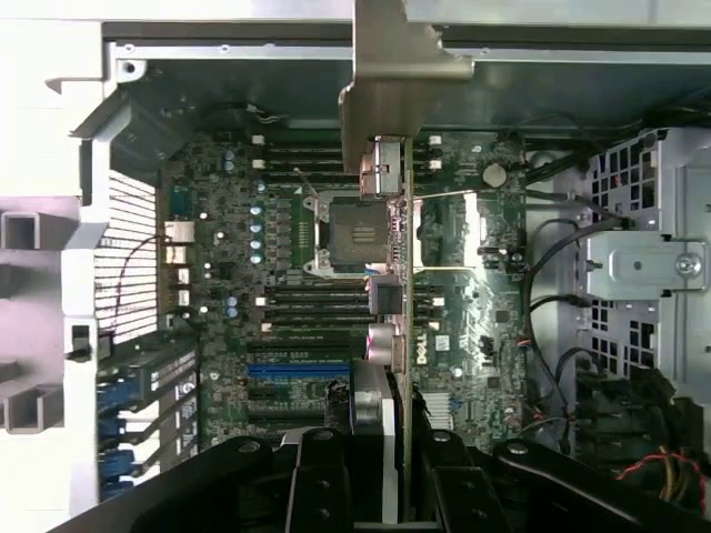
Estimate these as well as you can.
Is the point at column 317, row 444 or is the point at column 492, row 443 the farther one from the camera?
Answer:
the point at column 492, row 443
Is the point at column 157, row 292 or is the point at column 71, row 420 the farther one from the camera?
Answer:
the point at column 157, row 292
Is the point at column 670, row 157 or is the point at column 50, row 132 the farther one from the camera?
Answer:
the point at column 50, row 132
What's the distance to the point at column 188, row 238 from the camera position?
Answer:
346 mm
